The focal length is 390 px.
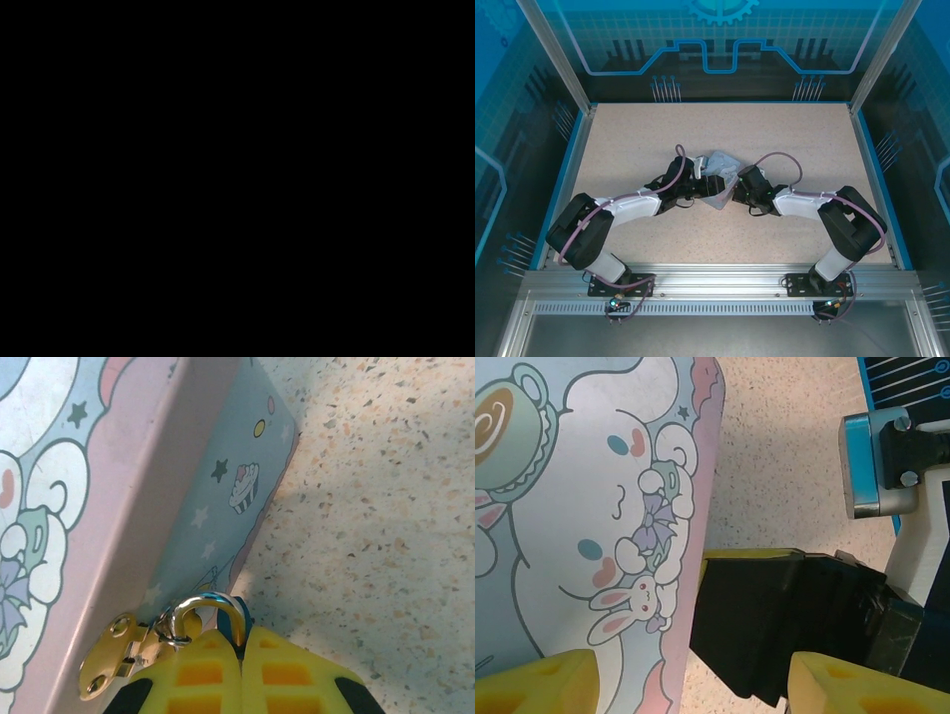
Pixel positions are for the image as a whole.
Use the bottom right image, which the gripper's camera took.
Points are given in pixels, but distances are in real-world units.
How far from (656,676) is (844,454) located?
108 mm

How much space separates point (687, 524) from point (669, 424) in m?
0.033

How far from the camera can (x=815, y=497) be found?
398 mm

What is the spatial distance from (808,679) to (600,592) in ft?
0.181

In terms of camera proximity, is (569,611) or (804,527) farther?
(804,527)

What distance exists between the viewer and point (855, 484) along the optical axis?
14.8 centimetres

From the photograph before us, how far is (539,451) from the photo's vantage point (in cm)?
9.0

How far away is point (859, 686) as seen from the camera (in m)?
0.074

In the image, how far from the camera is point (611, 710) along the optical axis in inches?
4.12

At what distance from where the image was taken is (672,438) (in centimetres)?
12.5

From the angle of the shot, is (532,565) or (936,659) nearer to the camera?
(532,565)

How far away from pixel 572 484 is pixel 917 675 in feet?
0.421

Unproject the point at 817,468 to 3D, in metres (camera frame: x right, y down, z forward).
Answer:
(0.109, -0.070, 0.412)

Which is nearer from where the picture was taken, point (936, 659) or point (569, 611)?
point (569, 611)

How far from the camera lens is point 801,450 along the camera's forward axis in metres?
0.389

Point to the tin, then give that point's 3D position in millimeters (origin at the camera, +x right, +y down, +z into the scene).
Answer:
[516,489], at (-45, -10, 85)

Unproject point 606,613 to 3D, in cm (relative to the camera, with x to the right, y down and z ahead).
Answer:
(-2.8, 2.1, 10.3)

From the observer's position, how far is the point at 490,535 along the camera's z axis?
81mm
